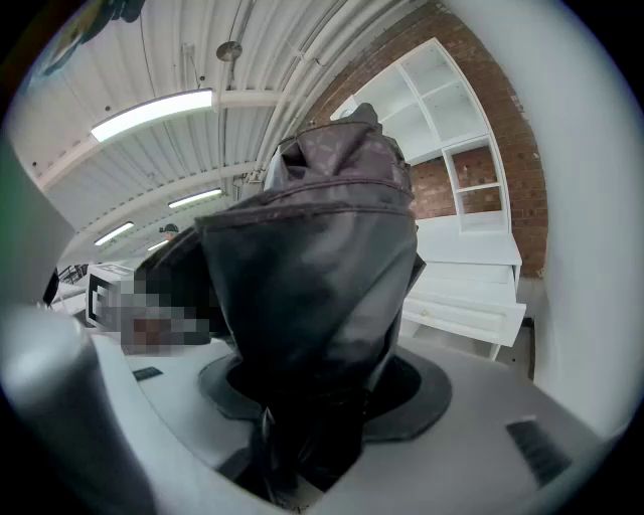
Q1. What is the distance between the camera and the surface at (282, 128)?
A) 6 feet B) 11 feet C) 22 feet
A1. A

Q2. Which is further into the scene, the surface at (423, 249) or the surface at (260, 161)?
A) the surface at (423, 249) B) the surface at (260, 161)
A2. B

Q3. Camera-to-surface at (227, 172) range?
A) 4 feet B) 9 feet
A3. B

Q4. Between the surface at (260, 161) and the surface at (282, 128), how far is it?
A) 5 feet B) 3 feet
A4. B

Q5. Given 3 feet, is the surface at (262, 123) nearer the camera than that?
A) No B) Yes
A5. A

Q6. How far away from the viewer does the surface at (427, 151) sit?
A) 4 feet B) 2 feet
A6. B

Q7. Distance of the surface at (271, 125) from the lens?
A) 10 feet B) 21 feet C) 3 feet D) 5 feet
A7. D

